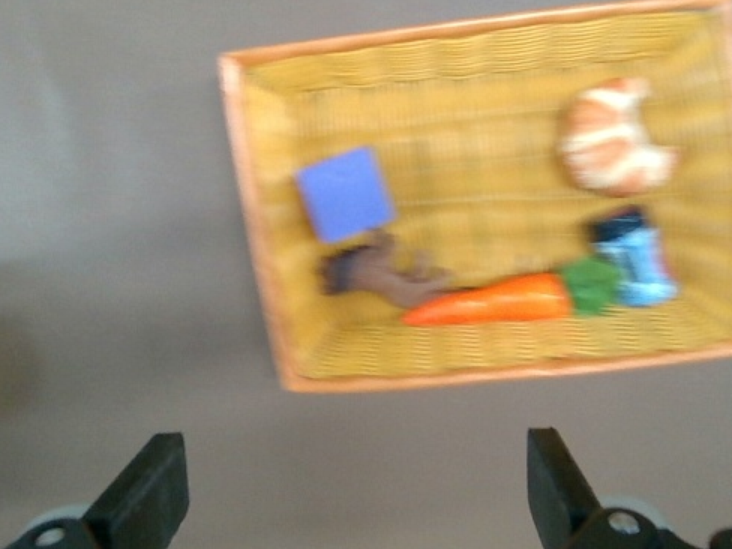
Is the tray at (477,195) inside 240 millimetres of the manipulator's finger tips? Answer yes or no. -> No
